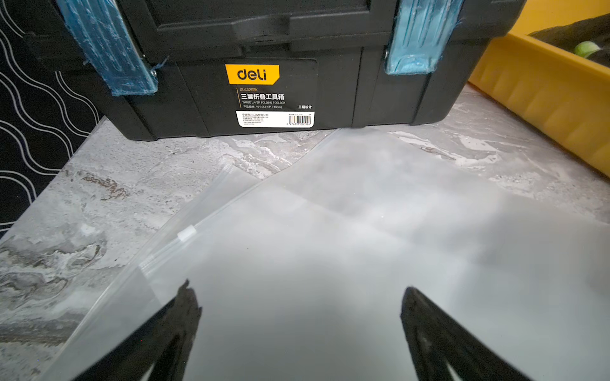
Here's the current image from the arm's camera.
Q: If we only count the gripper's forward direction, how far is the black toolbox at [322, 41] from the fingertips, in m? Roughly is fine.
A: Roughly 0.14 metres.
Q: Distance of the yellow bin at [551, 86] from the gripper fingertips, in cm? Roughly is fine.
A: Something like 29 centimetres.
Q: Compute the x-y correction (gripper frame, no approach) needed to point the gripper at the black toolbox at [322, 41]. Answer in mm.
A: Move the gripper 18 millimetres to the right and 104 millimetres up.
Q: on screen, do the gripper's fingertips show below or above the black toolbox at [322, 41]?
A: The gripper's fingertips appear below the black toolbox at [322, 41] in the camera image.
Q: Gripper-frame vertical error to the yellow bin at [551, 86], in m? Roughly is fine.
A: The gripper's vertical error to the yellow bin at [551, 86], expressed in its own frame, is 0.07 metres up.
